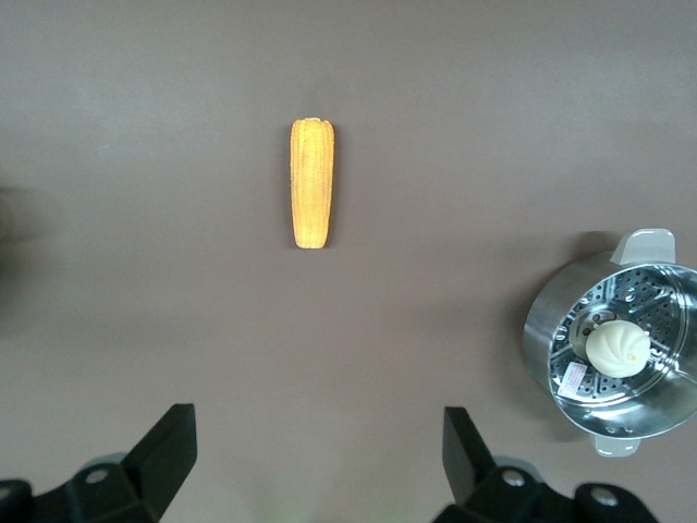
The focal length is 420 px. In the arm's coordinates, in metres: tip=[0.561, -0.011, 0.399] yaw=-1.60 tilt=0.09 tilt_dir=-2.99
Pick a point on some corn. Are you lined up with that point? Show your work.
Corn: at (310, 133)
Spot straight below the gripper: (334, 245)
Offset right in the picture ≈ -0.024 m
Offset up in the picture ≈ 0.138 m
Picture right, in the arm's axes = (cos(yaw), sin(yaw)) = (cos(-1.60), sin(-1.60)) = (-0.029, -1.000)
Picture up, in the arm's axes = (-sin(yaw), cos(yaw)) = (1.000, -0.029)
Move = offset right × picture right + offset up × picture up = -0.024 × (-0.029, -1.000) + 0.138 × (1.000, -0.029) = (0.139, 0.020) m
Target = tip + move = (0.561, -0.011) + (0.139, 0.020) = (0.700, 0.009) m
Length of the move = √(0.139² + 0.020²) = 0.140 m
Lined up (within 0.02 m)? 0.140 ≥ 0.02, so no
